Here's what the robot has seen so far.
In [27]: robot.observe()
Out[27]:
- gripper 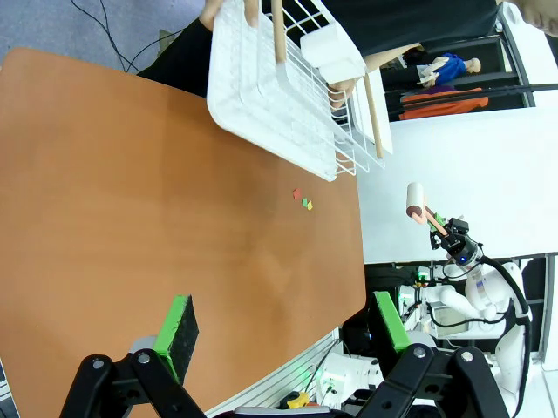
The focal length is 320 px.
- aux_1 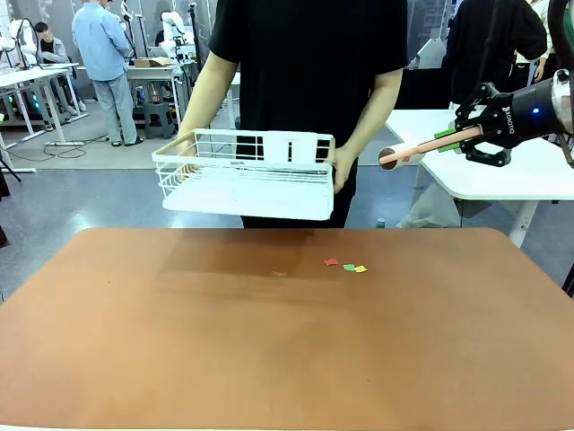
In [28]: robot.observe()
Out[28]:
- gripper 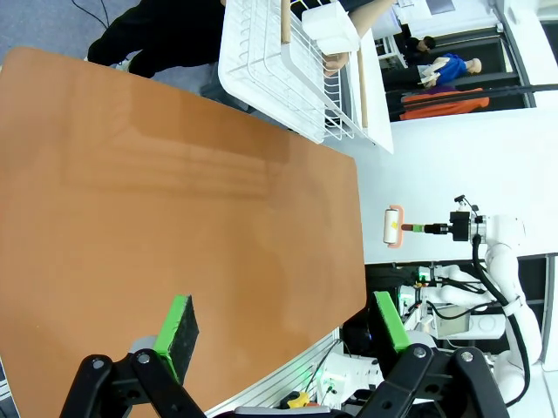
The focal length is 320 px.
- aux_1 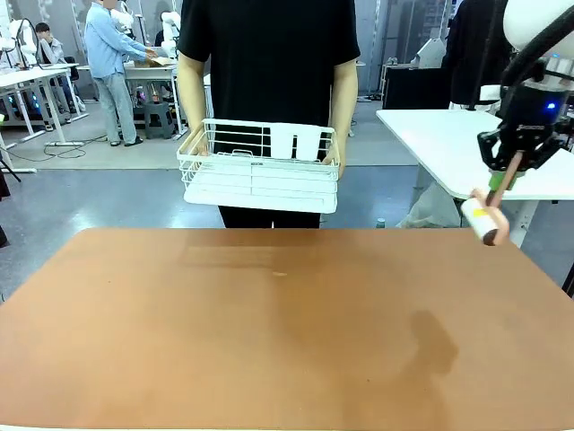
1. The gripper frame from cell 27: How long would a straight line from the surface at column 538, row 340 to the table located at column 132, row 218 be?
3.39 m
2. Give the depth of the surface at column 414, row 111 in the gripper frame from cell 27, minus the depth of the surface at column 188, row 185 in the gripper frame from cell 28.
1.65 m
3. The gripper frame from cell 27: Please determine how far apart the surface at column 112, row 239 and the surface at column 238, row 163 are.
0.32 m
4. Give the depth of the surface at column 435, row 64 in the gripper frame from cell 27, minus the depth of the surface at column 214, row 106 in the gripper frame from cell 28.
1.69 m
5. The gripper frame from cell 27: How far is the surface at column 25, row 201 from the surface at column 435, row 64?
2.90 m
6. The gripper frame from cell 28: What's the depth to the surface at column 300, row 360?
0.90 m
